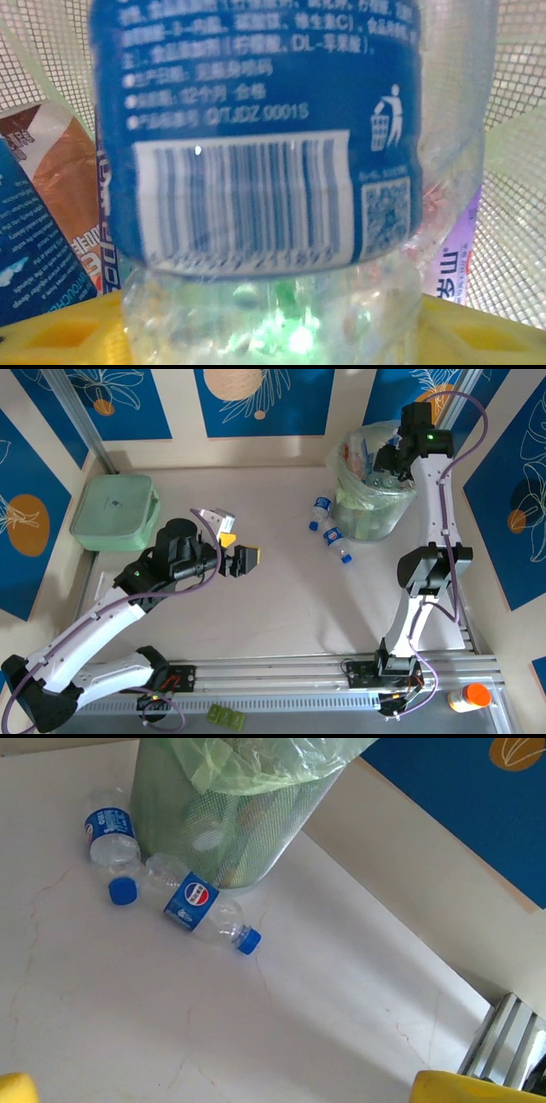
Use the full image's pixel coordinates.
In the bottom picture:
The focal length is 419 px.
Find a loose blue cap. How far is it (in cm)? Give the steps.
Position in the image: (122, 891)
Edges: (120, 876), (126, 905)
Apparent size = √((126 - 120)² + (905 - 876)²) = 30 px
Real size ≈ 3.2 cm
Depth = focal length × real size / apparent size = 419 × 3.2 / 30 = 44.7 cm
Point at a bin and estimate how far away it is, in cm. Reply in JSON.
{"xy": [237, 822], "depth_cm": 44.9}
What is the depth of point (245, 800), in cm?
42.5
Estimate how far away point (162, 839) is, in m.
0.496
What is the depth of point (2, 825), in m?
0.494
